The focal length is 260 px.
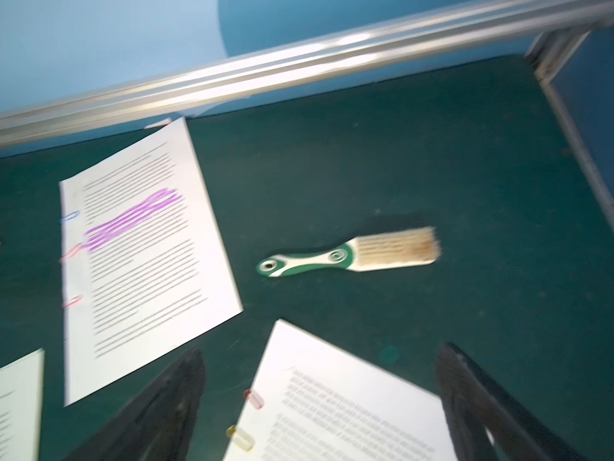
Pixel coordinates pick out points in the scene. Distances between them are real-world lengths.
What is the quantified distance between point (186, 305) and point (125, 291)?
3.48 inches

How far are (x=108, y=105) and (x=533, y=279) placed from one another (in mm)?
524

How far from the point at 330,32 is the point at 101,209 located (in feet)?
1.263

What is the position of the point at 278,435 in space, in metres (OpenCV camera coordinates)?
(-0.026, 0.181, 0.258)

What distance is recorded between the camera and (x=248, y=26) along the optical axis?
11.32 inches

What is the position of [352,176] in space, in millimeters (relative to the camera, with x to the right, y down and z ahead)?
(58, -64, 317)

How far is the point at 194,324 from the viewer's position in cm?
30.7

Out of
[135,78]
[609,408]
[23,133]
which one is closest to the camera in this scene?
[609,408]

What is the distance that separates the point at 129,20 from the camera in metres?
0.283

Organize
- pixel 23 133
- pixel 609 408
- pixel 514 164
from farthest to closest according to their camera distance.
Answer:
pixel 23 133
pixel 514 164
pixel 609 408

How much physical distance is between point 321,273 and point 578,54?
0.355m

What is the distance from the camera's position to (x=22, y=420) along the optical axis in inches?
12.46

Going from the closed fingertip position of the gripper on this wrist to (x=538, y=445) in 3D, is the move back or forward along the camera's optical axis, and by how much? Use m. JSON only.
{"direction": "back", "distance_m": 0.038}

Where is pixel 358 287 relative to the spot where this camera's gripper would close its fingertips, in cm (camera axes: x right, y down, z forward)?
(5.2, 1.1, 18.1)

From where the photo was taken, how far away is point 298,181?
1.086 feet

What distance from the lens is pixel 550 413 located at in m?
0.220

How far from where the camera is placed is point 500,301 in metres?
0.248

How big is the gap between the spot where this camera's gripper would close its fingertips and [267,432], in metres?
0.215

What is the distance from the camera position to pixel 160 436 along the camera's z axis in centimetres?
8.4

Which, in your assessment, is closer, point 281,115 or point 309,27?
point 309,27

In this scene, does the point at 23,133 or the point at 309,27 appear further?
the point at 23,133

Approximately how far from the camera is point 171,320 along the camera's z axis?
313mm

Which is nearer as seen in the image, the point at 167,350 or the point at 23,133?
the point at 167,350

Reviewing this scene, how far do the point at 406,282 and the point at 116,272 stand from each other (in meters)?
0.358

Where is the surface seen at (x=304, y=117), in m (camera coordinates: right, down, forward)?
(-0.002, -0.150, 0.358)

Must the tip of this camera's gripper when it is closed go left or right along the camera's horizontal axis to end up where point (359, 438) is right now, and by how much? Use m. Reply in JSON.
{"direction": "right", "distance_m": 0.045}

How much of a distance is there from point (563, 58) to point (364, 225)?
0.289 meters
